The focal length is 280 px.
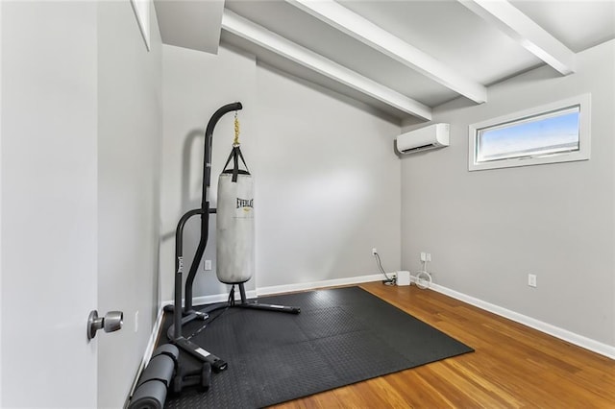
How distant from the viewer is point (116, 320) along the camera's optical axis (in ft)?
2.12

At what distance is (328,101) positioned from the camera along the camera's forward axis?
394 centimetres

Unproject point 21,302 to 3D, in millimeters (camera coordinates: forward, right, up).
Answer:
(373, -383, -132)

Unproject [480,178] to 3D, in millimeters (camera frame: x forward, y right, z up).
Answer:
(3201, 1996, 304)

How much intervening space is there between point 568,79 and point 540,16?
0.69m

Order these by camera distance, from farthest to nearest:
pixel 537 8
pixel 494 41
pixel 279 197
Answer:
pixel 279 197 → pixel 494 41 → pixel 537 8

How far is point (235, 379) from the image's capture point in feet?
6.01

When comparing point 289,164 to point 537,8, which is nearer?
point 537,8

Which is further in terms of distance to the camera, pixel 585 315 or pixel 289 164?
pixel 289 164

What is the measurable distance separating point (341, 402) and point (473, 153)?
2.99 metres

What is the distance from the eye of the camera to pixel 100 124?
106cm

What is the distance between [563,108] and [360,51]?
77.1 inches

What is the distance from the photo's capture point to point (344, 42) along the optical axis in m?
2.88

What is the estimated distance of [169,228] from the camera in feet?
9.93

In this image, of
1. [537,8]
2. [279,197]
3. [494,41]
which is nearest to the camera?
[537,8]

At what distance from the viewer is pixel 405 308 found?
123 inches

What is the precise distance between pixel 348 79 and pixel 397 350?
295cm

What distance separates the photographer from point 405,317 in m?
2.86

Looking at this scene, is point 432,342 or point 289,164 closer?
point 432,342

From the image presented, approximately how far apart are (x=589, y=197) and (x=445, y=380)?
76.7 inches

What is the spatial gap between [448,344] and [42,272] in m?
2.68

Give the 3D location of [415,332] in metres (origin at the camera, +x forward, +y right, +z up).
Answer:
(2.52, 0.98, -1.16)

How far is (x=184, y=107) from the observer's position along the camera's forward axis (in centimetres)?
308
